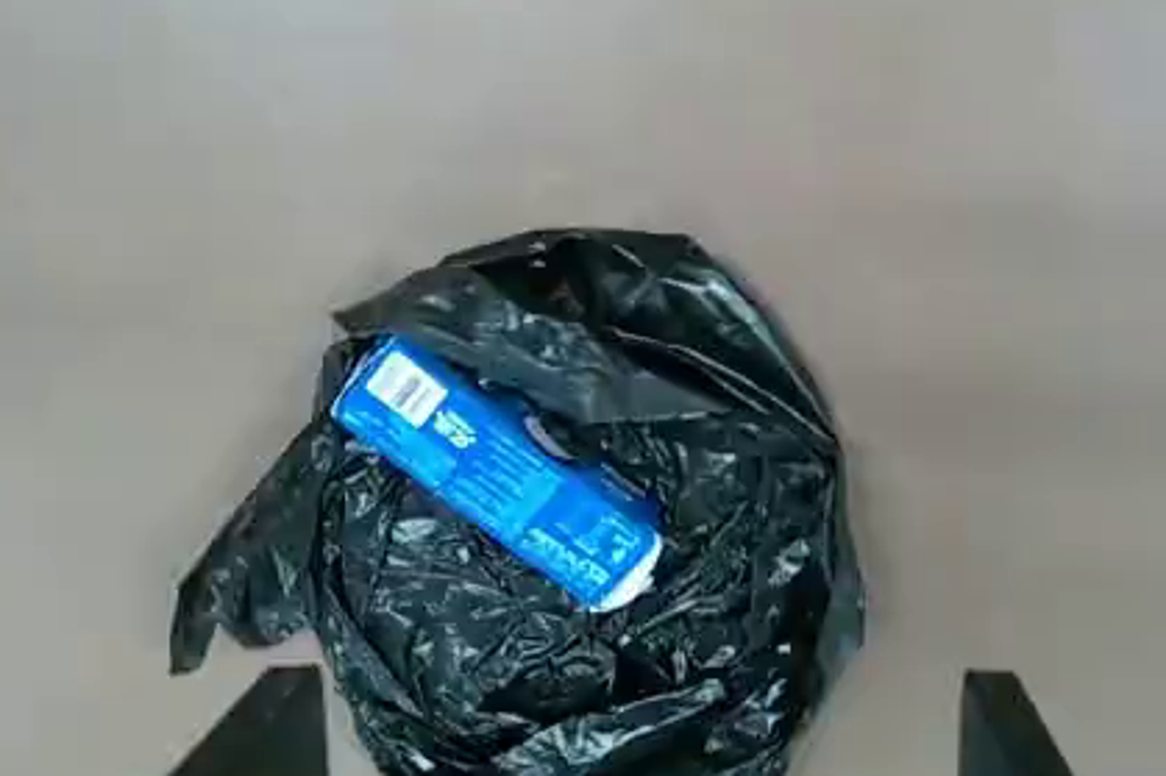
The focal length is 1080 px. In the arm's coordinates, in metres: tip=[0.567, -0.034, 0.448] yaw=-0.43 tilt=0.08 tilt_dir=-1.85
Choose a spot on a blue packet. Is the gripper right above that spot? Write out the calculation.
Blue packet: at (569, 518)
Spot straight below the gripper: (693, 273)
Gap right in the picture ≈ -0.066 m
Gap up in the picture ≈ -0.125 m
Picture right, in the arm's axes = (cos(yaw), sin(yaw)) = (cos(-0.43), sin(-0.43)) = (0.909, -0.417)
Picture up, in the arm's axes = (-sin(yaw), cos(yaw)) = (0.417, 0.909)
Move = gap right × picture right + gap up × picture up = -0.066 × (0.909, -0.417) + (-0.125) × (0.417, 0.909) = (-0.112, -0.086) m
Target = tip + move = (0.567, -0.034) + (-0.112, -0.086) = (0.455, -0.120) m
Distance to move = √((-0.112)² + (-0.086)²) = 0.141 m
Lined up (within 0.02 m)? 0.141 ≥ 0.02, so no
